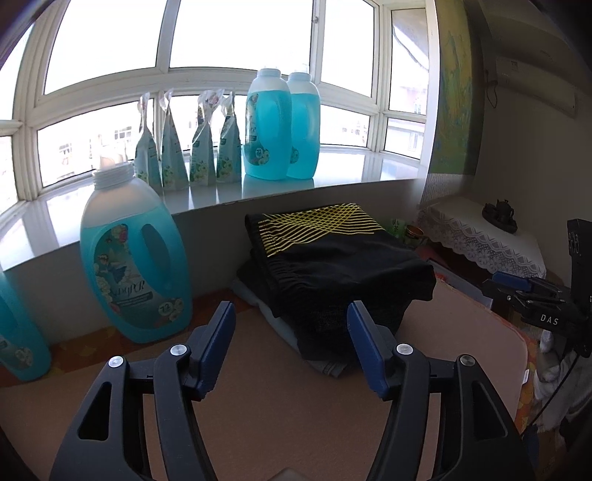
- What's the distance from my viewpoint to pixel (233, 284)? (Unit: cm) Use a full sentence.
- Relative to the camera, pixel (233, 284) sits at a depth of 44.0 cm.
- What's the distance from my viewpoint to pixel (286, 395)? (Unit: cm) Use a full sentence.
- Relative to the camera, pixel (286, 395) sits at a depth of 25.8 cm.
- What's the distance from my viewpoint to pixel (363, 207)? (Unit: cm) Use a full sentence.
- Relative to the camera, pixel (363, 207) sits at a depth of 62.0 cm.
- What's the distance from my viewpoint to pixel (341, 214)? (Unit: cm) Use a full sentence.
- Relative to the camera, pixel (341, 214) sits at a depth of 42.1 cm.
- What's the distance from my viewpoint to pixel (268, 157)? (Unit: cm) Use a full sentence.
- Relative to the camera, pixel (268, 157) sits at a depth of 50.1 cm.
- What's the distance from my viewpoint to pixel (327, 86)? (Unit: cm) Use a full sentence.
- Relative to the camera, pixel (327, 86) sits at a depth of 119.5 cm.
